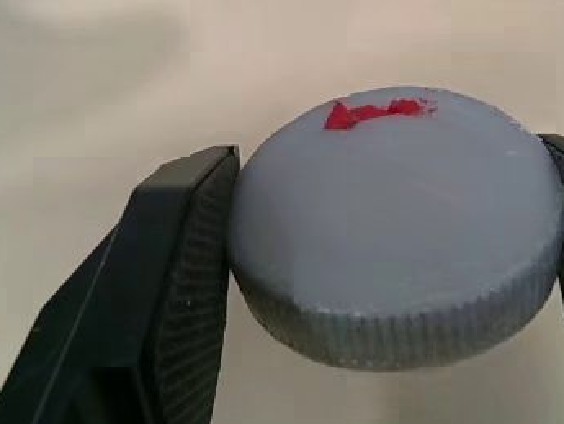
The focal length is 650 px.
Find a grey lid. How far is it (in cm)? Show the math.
Position in the image: (396, 241)
Opposite edges: (231, 229), (563, 229)
Size in the image = 563 - 231 = 332 px
Real size ≈ 4.3 cm
Depth = focal length × real size / size in the image = 650 × 4.3 / 332 = 8.4 cm
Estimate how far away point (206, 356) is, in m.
0.073
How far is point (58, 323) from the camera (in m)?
0.063
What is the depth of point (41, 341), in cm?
6.2
